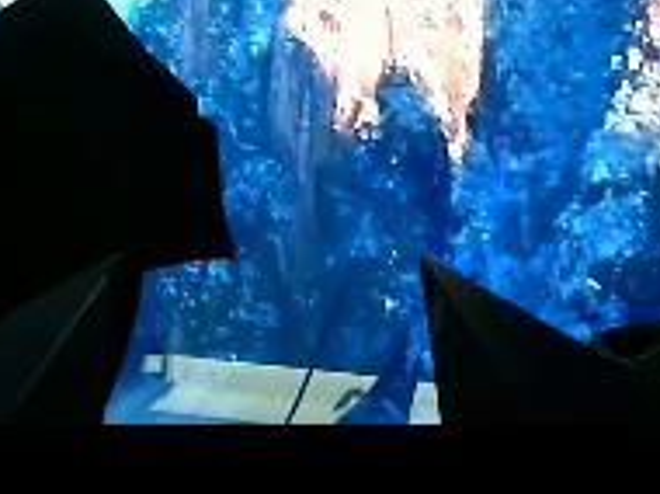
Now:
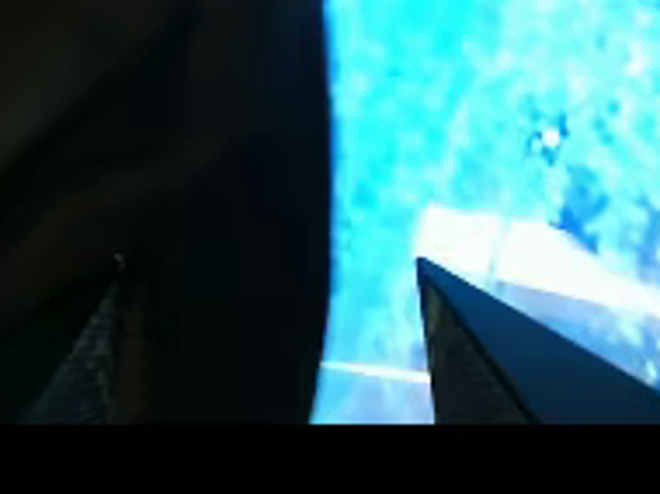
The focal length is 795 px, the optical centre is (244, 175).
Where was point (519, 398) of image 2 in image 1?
on the gripper
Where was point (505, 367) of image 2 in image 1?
on the gripper
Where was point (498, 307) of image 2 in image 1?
on the gripper
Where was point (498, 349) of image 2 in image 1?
on the gripper
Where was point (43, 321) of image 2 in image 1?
on the gripper
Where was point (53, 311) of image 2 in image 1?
on the gripper
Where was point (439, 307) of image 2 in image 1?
on the gripper
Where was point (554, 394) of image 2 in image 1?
on the gripper
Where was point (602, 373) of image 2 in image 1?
on the gripper
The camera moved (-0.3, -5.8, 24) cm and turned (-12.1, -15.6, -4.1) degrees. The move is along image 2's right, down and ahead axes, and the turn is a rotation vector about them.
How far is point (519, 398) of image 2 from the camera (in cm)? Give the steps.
Match in image 1: it moves with the camera, so can't triangulate
Depth by eye ≈ 11.9 cm
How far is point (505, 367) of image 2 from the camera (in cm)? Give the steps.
Match in image 1: it moves with the camera, so can't triangulate
Depth by eye ≈ 12.3 cm
